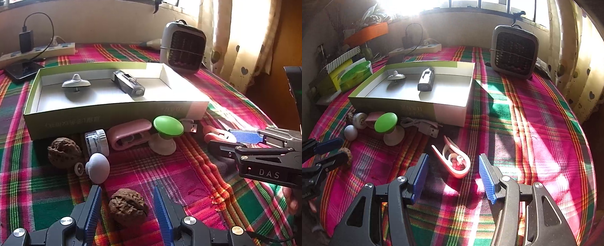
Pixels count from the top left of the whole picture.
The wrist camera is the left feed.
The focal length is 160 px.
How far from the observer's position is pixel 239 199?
0.152 m

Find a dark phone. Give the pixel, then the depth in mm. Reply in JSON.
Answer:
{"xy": [24, 70], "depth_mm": 275}

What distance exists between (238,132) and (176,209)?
175 millimetres

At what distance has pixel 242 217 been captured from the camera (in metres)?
0.134

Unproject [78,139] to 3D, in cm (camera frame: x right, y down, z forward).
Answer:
(-8.0, 1.7, 16.7)

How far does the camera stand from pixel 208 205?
5.48 inches

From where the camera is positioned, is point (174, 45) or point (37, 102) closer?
point (37, 102)

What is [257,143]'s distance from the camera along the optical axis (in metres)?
0.192

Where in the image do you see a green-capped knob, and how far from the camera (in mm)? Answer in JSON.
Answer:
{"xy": [167, 127], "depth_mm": 169}

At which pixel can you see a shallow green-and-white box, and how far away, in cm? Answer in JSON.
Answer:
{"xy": [116, 116], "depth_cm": 18.0}

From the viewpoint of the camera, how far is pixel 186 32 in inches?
14.06

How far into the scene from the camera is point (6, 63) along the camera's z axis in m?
0.311

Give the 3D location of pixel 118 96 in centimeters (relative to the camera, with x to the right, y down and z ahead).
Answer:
(-5.0, -4.2, 25.3)

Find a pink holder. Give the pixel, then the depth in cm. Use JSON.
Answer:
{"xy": [127, 135], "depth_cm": 16.0}

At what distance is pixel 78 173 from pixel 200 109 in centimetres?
18.7

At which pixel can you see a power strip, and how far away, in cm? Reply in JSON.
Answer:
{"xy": [37, 54], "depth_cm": 35.5}

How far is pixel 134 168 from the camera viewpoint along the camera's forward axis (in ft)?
0.508

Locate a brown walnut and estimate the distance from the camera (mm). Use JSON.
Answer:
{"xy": [128, 207], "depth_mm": 102}

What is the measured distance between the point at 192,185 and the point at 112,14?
645mm

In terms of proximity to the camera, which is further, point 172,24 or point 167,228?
point 172,24

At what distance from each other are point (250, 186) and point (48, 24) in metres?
0.710

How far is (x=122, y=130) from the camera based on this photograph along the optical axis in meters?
0.163
